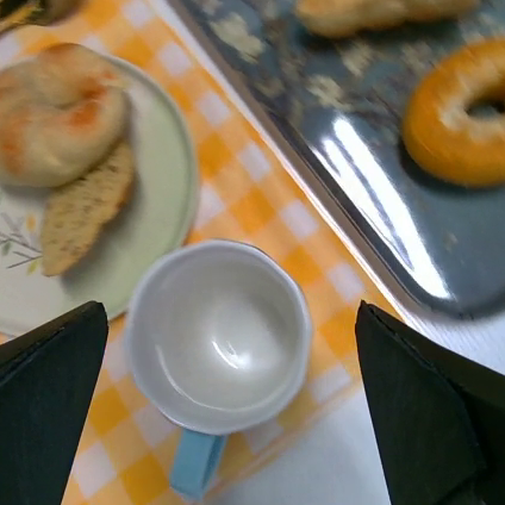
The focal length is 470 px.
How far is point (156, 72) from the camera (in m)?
0.337
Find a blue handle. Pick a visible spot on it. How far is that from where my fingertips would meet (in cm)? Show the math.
Where the fingertips would meet: pixel (230, 314), depth ~ 14.9 cm
Blue handle: pixel (195, 462), depth ~ 20.4 cm
Forward = object depth - fingertip depth = 20.4 - 14.9 = 5.5 cm
Right of the fingertips ~ -1.8 cm
Down from the fingertips ~ 7.2 cm
Distance = sqrt(forward**2 + right**2 + down**2) = sqrt(5.5**2 + (-1.8)**2 + 7.2**2) = 9.2 cm
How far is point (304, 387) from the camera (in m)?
0.287
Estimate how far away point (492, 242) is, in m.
0.290
